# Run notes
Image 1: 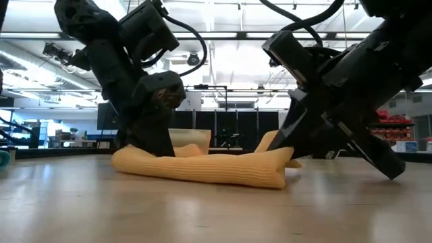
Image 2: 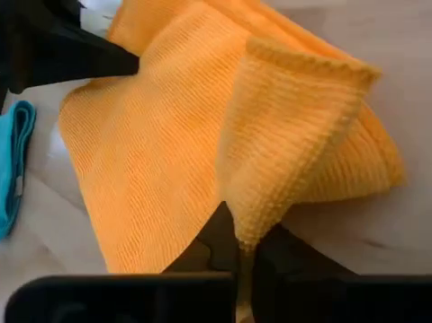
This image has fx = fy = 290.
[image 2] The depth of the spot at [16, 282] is 277 millimeters.
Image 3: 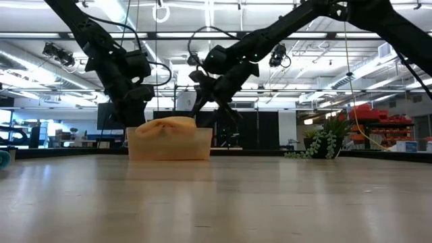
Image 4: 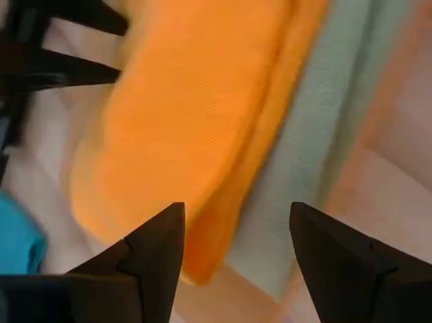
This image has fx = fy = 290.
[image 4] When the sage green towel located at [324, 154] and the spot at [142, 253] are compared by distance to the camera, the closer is the spot at [142, 253].
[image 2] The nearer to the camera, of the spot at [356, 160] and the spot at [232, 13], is the spot at [356, 160].
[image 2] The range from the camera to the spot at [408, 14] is 101 millimeters.
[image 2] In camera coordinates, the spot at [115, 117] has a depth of 195 millimeters.
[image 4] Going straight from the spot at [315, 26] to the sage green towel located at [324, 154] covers 71 millimeters.
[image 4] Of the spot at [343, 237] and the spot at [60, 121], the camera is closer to the spot at [343, 237].
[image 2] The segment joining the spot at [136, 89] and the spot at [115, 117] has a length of 23 millimeters.
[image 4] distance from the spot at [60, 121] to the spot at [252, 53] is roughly 289 millimeters
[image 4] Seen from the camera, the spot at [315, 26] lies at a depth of 161 millimeters.
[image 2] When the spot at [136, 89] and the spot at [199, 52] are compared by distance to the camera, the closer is the spot at [199, 52].
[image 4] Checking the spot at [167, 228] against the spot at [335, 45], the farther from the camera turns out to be the spot at [335, 45].
